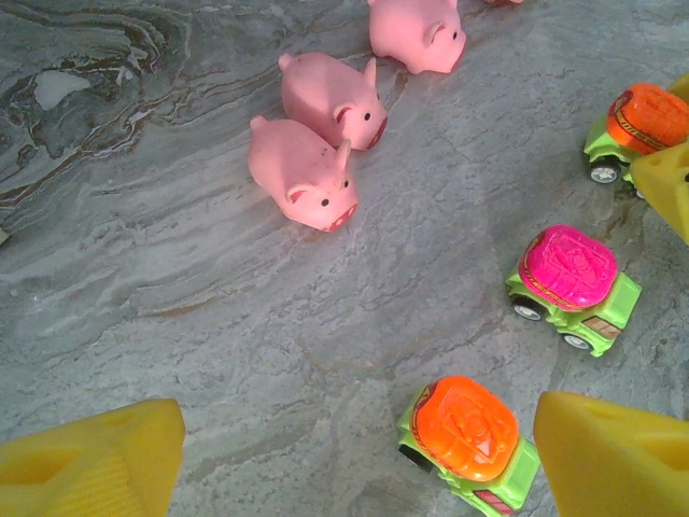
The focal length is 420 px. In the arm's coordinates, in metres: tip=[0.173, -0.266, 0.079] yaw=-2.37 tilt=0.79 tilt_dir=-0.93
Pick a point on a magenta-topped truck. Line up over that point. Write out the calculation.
Magenta-topped truck: pixel (571, 285)
Spot straight below the gripper: (332, 414)
Offset right in the image: about 0.079 m
Offset up in the image: about 0.041 m
Image right, in the arm's axes = (cos(yaw), sin(yaw)) = (cos(-2.37), sin(-2.37)) = (-0.717, -0.697)
Image up, in the arm's axes = (-sin(yaw), cos(yaw)) = (0.697, -0.717)
Move = offset right * image right + offset up * image up = 0.079 * (-0.717, -0.697) + 0.041 * (0.697, -0.717) = (-0.028, -0.084) m
Target = tip + move = (0.173, -0.266) + (-0.028, -0.084) = (0.145, -0.350) m
Length of the move = sqrt((-0.028)^2 + (-0.084)^2) = 0.089 m
Already lined up (within 0.02 m)? 0.089 >= 0.02, so no
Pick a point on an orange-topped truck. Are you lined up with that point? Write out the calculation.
Orange-topped truck: pixel (470, 442)
Spot straight below the gripper: (332, 414)
Offset right in the image: about 0.038 m
Offset up in the image: about -0.007 m
Image right, in the arm's axes = (cos(yaw), sin(yaw)) = (cos(-2.37), sin(-2.37)) = (-0.717, -0.697)
Image up, in the arm's axes = (-sin(yaw), cos(yaw)) = (0.697, -0.717)
Move = offset right * image right + offset up * image up = 0.038 * (-0.717, -0.697) + (-0.007) * (0.697, -0.717) = (-0.032, -0.021) m
Target = tip + move = (0.173, -0.266) + (-0.032, -0.021) = (0.141, -0.287) m
Length of the move = sqrt((-0.032)^2 + (-0.021)^2) = 0.038 m
Lined up (within 0.02 m)? 0.038 >= 0.02, so no
